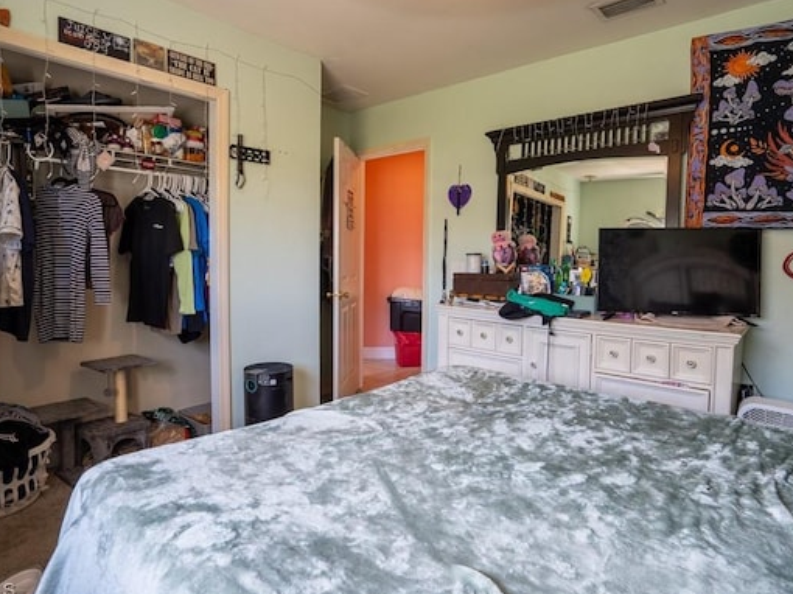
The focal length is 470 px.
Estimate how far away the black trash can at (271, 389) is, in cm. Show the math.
Edges: (268, 361), (268, 420)
True span ≈ 34.5 cm
Span in the image = 420 - 361 = 59 px
Distance from the camera = focal length · true span / span in the image = 470 · 34.5 / 59 = 274.8 cm
